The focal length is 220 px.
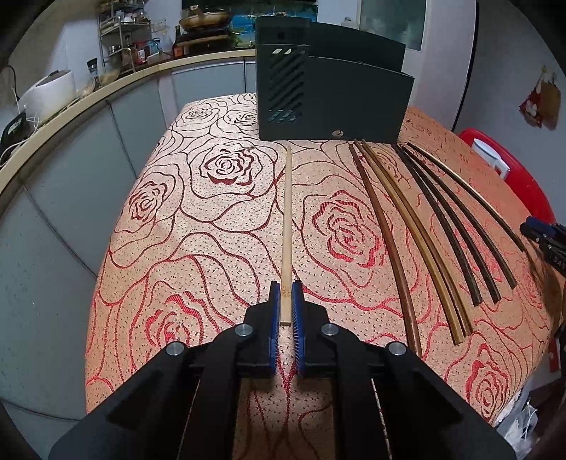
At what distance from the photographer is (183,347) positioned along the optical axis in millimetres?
62

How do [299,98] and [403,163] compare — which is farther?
[403,163]

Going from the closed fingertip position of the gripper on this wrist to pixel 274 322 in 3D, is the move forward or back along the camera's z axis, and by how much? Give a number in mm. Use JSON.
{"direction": "back", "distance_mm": 47}

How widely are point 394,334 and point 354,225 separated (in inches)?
3.59

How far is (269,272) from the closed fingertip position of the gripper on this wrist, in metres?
0.02

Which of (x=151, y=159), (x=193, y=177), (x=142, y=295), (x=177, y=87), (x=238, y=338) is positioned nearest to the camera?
(x=238, y=338)

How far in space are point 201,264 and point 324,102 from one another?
22.8 cm

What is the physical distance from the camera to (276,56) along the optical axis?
0.18 m

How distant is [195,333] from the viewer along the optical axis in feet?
0.37

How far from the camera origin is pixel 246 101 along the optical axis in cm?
39.4

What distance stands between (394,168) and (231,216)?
0.657ft

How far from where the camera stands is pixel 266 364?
0.197 ft

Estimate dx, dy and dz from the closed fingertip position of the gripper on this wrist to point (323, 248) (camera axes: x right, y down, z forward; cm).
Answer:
(3.0, -2.5, 2.4)

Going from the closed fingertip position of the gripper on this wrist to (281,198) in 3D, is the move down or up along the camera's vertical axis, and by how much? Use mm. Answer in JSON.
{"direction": "up", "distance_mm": 66}

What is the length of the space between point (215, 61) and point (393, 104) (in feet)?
3.11

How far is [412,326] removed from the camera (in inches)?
4.49

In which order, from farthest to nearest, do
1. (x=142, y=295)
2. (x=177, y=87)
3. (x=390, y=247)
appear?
(x=177, y=87), (x=390, y=247), (x=142, y=295)

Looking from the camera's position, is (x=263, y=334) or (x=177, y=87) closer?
(x=263, y=334)

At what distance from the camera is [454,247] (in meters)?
0.16

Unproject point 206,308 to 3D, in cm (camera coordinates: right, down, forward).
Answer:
(-4.7, 4.5, 12.3)

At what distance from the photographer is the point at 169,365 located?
0.05 metres

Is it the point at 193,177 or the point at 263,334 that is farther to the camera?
the point at 193,177

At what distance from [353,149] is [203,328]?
0.832 ft

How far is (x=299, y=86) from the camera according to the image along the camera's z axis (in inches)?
8.27

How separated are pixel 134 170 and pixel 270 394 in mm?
898

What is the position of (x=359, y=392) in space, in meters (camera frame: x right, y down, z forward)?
(0.021, 0.043, 0.045)

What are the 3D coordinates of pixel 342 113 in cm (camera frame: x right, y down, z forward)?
(7.7, -15.6, 24.1)
